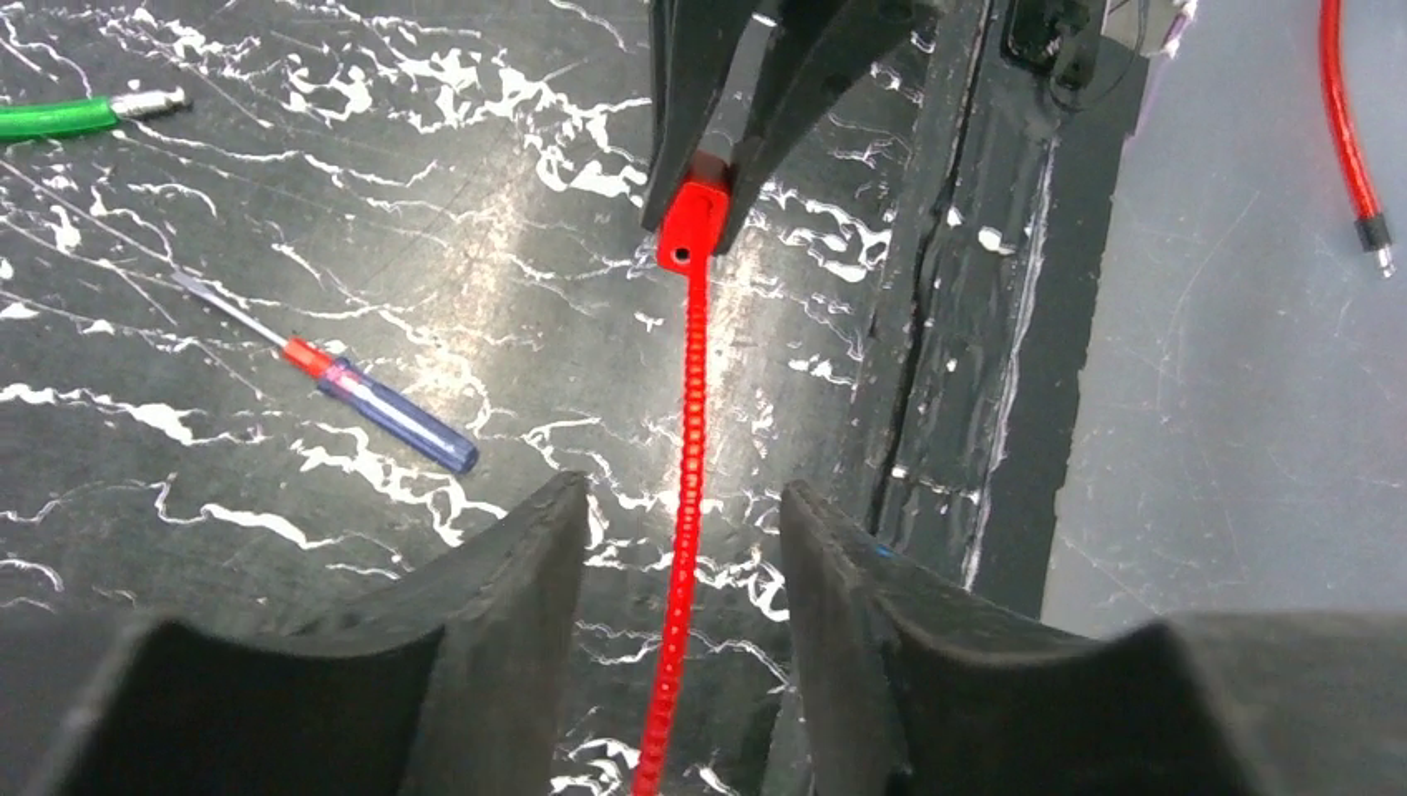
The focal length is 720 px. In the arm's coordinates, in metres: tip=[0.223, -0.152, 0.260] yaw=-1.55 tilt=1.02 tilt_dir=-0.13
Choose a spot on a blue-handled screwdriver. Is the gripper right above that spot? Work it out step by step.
Blue-handled screwdriver: pixel (344, 382)
Going straight down, the gripper lands at: (571, 492)
Gap right in the image ≈ -0.113 m
Gap up in the image ≈ 0.052 m
Image right, in the arm's axes = (cos(yaw), sin(yaw)) = (cos(-1.55), sin(-1.55)) = (0.021, -1.000)
Image up, in the arm's axes = (-sin(yaw), cos(yaw)) = (1.000, 0.021)
Move = gap right × image right + gap up × image up = -0.113 × (0.021, -1.000) + 0.052 × (1.000, 0.021) = (0.050, 0.114) m
New position = tip + move = (0.223, -0.152) + (0.050, 0.114) = (0.273, -0.038) m
Length of the move = √(0.050² + 0.114²) = 0.124 m
Lined up (within 0.02 m)? 0.124 ≥ 0.02, so no
